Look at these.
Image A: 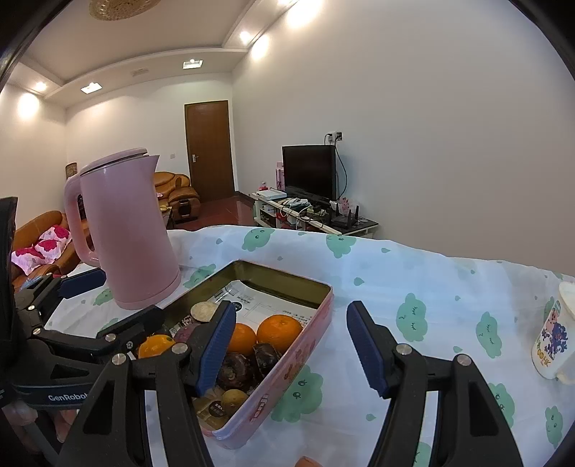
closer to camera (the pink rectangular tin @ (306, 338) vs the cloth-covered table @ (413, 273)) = pink rectangular tin
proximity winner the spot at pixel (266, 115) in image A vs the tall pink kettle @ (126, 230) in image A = tall pink kettle @ (126, 230) in image A
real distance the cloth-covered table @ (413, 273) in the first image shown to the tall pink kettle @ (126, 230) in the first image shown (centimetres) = 40
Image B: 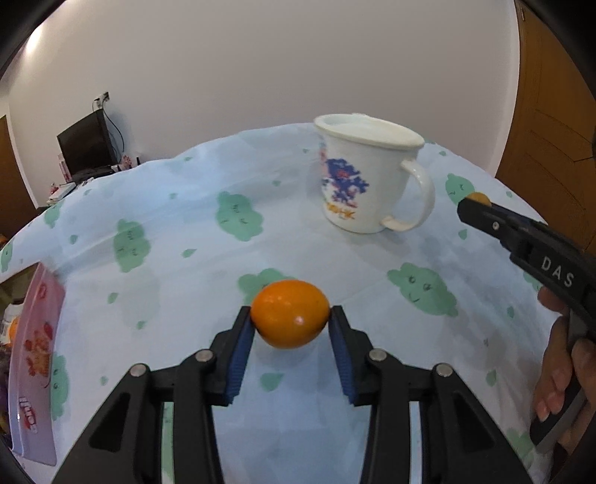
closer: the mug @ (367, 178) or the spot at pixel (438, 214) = mug @ (367, 178)
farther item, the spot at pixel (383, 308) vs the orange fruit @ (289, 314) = spot at pixel (383, 308)
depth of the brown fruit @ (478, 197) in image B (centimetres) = 12
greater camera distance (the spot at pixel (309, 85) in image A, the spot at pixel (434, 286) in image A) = spot at pixel (309, 85) in image A
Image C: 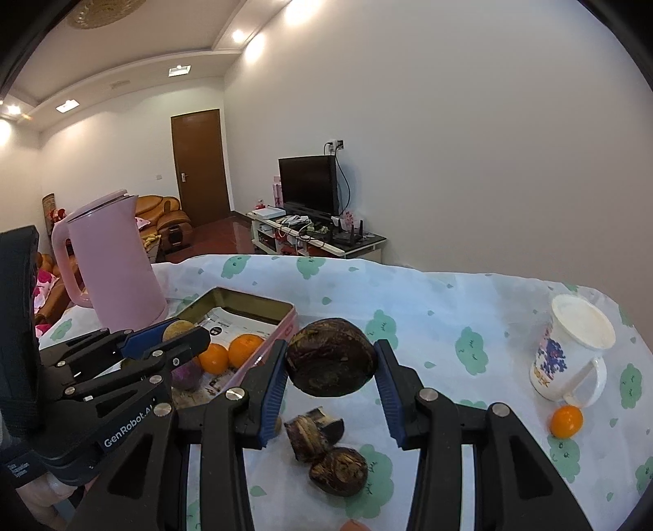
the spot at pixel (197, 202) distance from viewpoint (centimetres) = 375
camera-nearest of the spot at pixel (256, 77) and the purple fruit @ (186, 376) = purple fruit @ (186, 376)
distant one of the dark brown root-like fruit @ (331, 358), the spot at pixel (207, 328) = spot at pixel (207, 328)
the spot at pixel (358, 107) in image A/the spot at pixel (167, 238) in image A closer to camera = spot at pixel (167, 238) in image A
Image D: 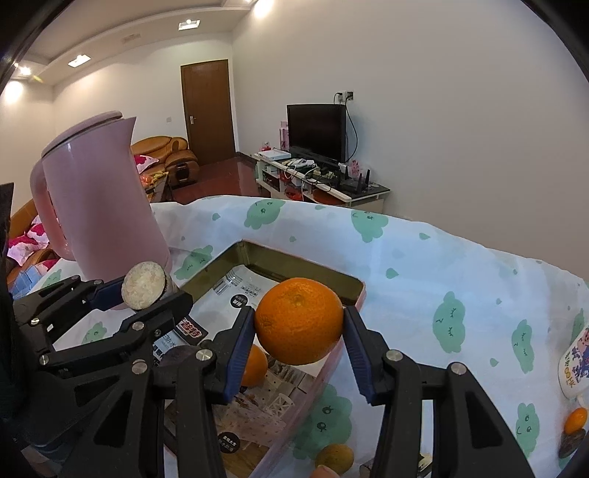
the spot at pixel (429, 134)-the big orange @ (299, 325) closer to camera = big orange @ (299, 325)
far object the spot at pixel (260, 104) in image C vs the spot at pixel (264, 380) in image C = spot at pixel (260, 104) in image C
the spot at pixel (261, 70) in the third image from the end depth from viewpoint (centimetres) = 83
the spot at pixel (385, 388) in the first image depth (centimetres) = 6
